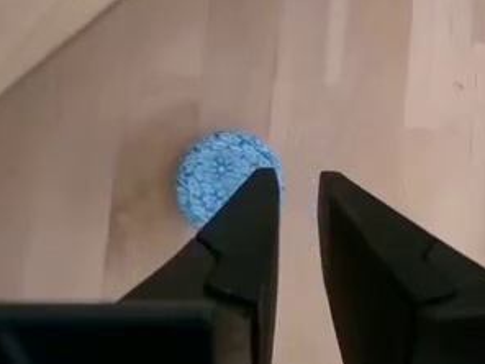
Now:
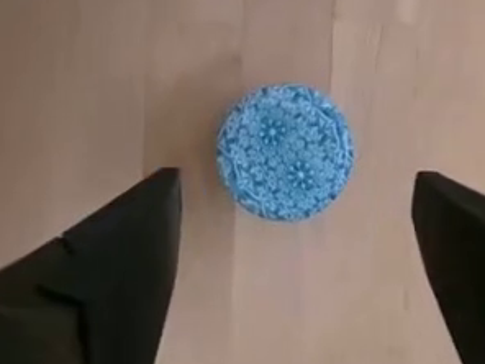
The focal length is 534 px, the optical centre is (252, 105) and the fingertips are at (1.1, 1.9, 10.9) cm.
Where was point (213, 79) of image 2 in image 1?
[177, 122]
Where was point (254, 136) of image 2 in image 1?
[207, 172]
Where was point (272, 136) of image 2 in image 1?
[221, 172]
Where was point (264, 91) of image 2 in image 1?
[216, 135]
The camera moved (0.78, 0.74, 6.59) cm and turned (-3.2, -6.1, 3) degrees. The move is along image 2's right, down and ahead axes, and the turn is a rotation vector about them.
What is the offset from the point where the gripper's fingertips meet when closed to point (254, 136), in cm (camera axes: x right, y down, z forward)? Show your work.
Same point in image 1: (207, 172)
Lens distortion: small
Without the rotation = (207, 172) rotated by (3.2, 6.1, -3) degrees = (267, 142)
Parallax in x = 267 - 254 = 13 px
Pixels from centre = 267 - 252 = 15 px
Depth = (focal length × move right - pixels from centre × move ahead) / parallax = (534 × 0.78 - 15 × 6.59) / 13 = (416.52 - 98.85) / 13 = 317.67 / 13 = 24.4 cm
Right of the camera = (x - centre x) × depth / focal length = (254 - 252) × 24.4 / 534 = 0.1 cm
Down from the camera = (y - centre y) × depth / focal length = (136 - 105) × 24.4 / 534 = 1.4 cm
From the fingertips = (right, down, depth) - fingertips = (0.1, 1.4, 24.4) - (1.1, 1.9, 10.9) = (-1.0, -0.5, 13.5) cm
Is that point where the fingertips would close? no
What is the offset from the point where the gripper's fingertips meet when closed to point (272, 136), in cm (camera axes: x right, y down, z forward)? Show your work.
Same point in image 1: (221, 172)
Lens distortion: small
Without the rotation = (221, 172) rotated by (3.2, 6.1, -3) degrees = (281, 142)
Parallax in x = 281 - 272 = 9 px, too small to triangulate
Depth ≈ 23.7 cm
Right of the camera = (x - centre x) × depth / focal length = (272 - 252) × 23.7 / 534 = 0.9 cm
Down from the camera = (y - centre y) × depth / focal length = (136 - 105) × 23.7 / 534 = 1.4 cm
From the fingertips = (right, down, depth) - fingertips = (0.9, 1.4, 23.7) - (1.1, 1.9, 10.9) = (-0.2, -0.5, 12.8) cm
Is that point where the fingertips would close? no
